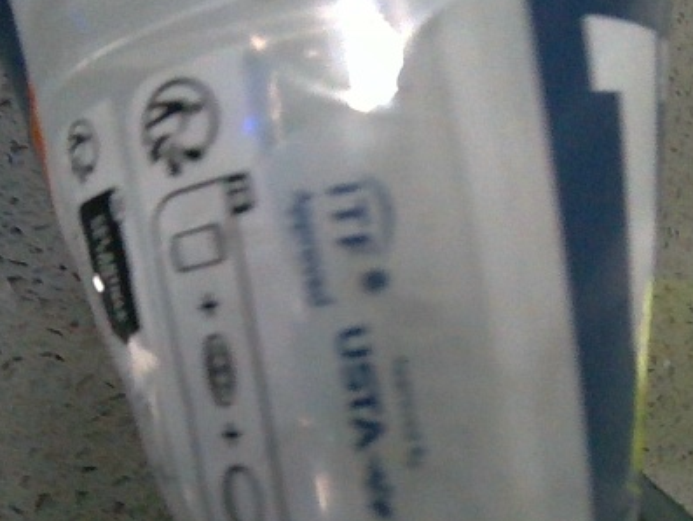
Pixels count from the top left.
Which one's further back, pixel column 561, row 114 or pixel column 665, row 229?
pixel column 665, row 229

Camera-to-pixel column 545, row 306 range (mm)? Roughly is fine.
about 56 millimeters

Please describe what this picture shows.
The picture is a blurry close-up of a shiny, clear plastic container with a pale label bearing blue lettering and recycling symbols, set against a speckled grey surface.

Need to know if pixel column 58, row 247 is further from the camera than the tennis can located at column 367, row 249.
yes

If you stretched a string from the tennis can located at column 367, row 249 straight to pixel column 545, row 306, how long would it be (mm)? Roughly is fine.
about 15 millimeters

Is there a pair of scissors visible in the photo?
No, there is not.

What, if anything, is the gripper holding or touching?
No gripper is visible in the photo, so it cannot be determined whether anything is being held or touched.

